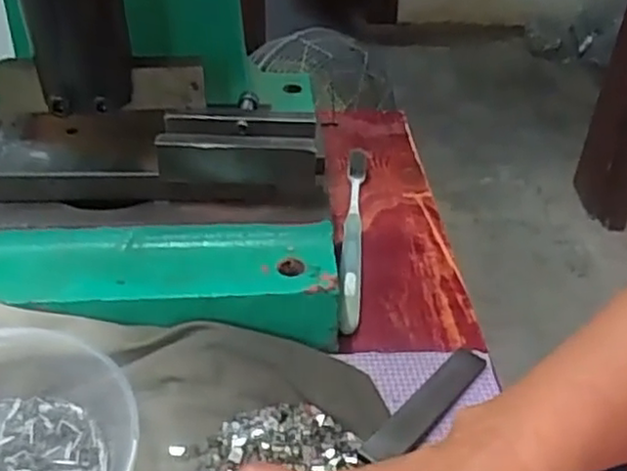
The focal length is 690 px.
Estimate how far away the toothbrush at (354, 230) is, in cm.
48.6
